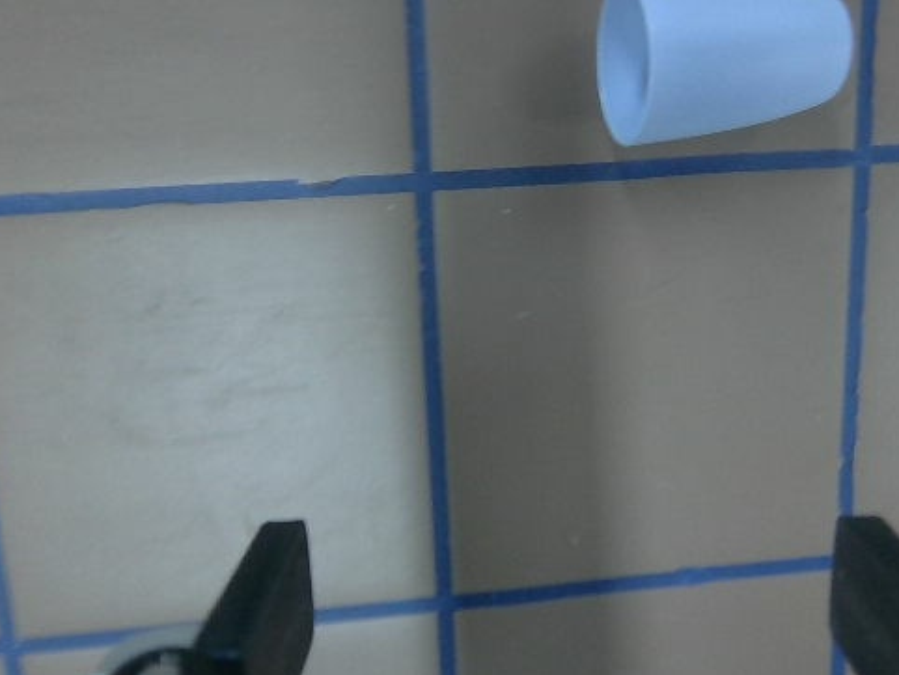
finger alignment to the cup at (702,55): right by 6.9 cm and up by 10.8 cm
